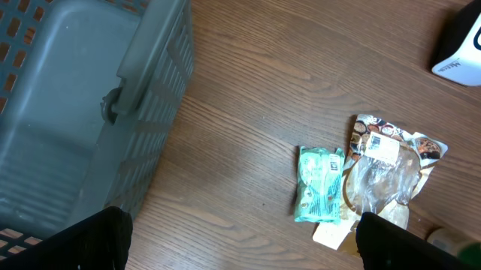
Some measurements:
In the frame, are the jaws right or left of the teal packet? left
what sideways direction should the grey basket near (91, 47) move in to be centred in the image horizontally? right
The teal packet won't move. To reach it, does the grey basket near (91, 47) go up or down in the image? down
